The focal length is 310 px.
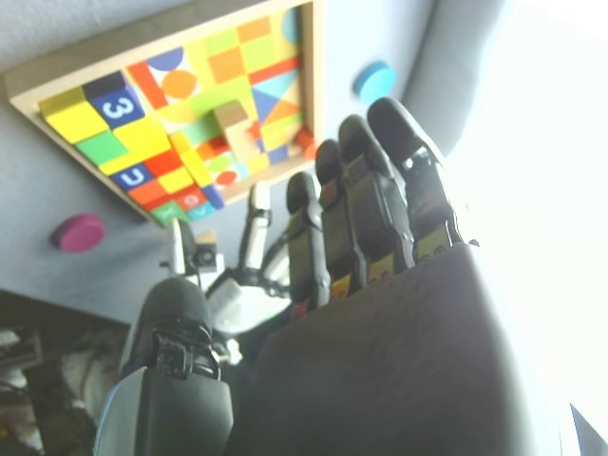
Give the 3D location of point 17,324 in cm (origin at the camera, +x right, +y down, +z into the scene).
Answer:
(-105.4, 28.0, 104.4)

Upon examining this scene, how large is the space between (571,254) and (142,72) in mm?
519

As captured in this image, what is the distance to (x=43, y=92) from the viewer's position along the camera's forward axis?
0.657 feet

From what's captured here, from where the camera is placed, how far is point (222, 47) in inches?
10.28

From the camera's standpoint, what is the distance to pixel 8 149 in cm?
24.4

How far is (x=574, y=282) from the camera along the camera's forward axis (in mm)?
422

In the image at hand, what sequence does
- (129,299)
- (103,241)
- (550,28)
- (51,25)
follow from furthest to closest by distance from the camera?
(129,299), (103,241), (550,28), (51,25)

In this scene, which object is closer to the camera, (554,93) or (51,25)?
(51,25)

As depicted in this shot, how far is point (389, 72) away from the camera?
0.394m

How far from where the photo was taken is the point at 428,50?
1.280 feet

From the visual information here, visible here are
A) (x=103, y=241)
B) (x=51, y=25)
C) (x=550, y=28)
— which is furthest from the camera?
(x=103, y=241)

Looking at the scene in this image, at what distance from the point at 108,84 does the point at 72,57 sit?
0.025m

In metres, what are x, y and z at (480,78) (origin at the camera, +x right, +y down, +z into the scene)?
(0.171, -0.182, 0.345)

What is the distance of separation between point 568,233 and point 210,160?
45.3 centimetres

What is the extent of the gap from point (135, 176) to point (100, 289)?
28.1 centimetres

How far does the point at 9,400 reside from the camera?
163.6 centimetres

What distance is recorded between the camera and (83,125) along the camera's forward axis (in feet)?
0.745

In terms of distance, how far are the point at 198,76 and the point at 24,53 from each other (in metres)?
0.116

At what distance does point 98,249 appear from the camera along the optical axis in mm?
399

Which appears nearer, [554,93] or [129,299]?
[554,93]

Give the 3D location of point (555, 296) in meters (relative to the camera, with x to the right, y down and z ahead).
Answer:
(0.335, 0.079, 0.453)

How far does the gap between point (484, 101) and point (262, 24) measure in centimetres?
26.1

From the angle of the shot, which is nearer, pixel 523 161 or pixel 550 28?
pixel 550 28
